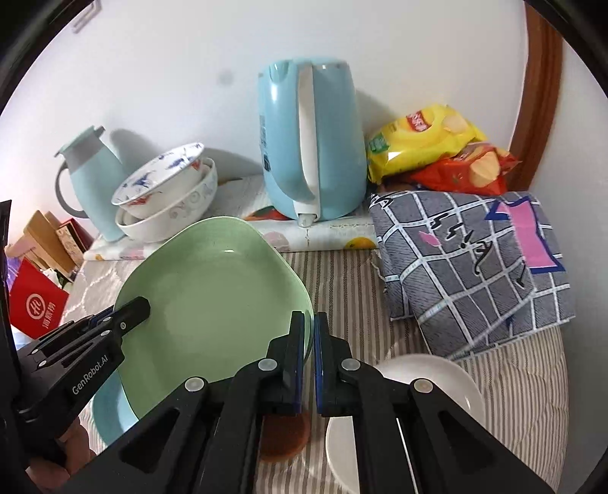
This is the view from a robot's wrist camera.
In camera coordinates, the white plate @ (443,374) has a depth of 14.2 cm.
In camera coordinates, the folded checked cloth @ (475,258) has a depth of 20.3 cm.
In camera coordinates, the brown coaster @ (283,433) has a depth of 15.8 cm.
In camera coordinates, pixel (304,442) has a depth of 14.5 cm.
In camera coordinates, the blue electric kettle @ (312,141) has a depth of 21.7 cm.
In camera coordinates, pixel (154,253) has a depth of 16.0 cm.
